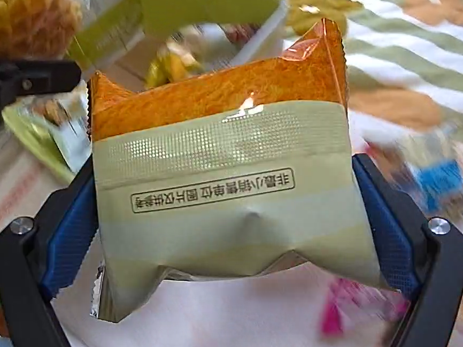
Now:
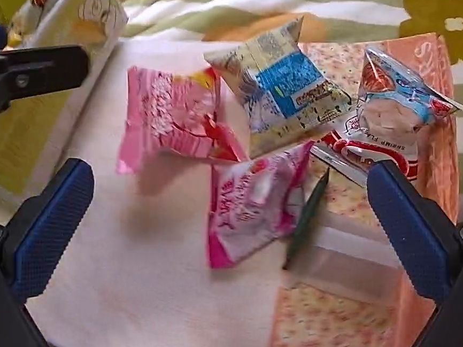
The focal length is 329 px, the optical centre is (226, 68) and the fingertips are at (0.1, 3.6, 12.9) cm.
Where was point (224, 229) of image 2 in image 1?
[346, 302]
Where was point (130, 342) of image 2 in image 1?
out of view
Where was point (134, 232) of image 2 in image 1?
[254, 287]
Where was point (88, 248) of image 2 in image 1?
[199, 292]
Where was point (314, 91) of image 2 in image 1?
[453, 194]
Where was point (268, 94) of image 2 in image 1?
[419, 189]
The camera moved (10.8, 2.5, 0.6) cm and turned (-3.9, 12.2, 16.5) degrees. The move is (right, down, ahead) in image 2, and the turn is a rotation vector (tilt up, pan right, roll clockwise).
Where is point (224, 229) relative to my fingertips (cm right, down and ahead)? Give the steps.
Same point in image 1: (346, 302)
Lens distortion: too large to triangulate
Depth by eye ≈ 25.5 cm
Right of the camera ≈ -0.2 cm
Down from the camera ≈ 13.6 cm
From the fingertips = (right, down, depth) - fingertips = (-0.2, 13.6, 25.5) - (0.1, 3.6, 12.9) = (-0.3, 10.0, 12.6) cm
Would the fingertips close on that exact spot? no
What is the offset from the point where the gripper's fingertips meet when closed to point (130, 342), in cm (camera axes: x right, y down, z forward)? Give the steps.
Same point in image 1: out of view, so can't triangulate
Depth by eye ≈ 20.0 cm
Right of the camera ≈ -8.3 cm
Down from the camera ≈ 23.6 cm
From the fingertips = (right, down, depth) - fingertips = (-8.3, 23.6, 20.0) - (0.1, 3.6, 12.9) = (-8.4, 20.0, 7.1) cm
Would the fingertips close on that exact spot? no
